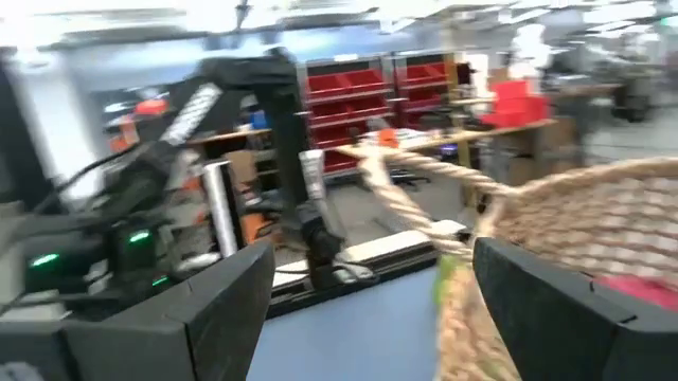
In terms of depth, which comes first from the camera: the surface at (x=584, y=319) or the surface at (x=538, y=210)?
The surface at (x=584, y=319)
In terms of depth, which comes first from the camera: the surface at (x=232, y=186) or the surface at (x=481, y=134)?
The surface at (x=232, y=186)
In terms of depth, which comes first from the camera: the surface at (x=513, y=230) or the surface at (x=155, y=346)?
The surface at (x=155, y=346)
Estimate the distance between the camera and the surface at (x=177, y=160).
Approximately 16.5 in
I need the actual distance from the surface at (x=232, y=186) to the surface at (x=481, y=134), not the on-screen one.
Approximately 73.5 in
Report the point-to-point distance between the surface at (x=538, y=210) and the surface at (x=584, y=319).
Approximately 11.9 in
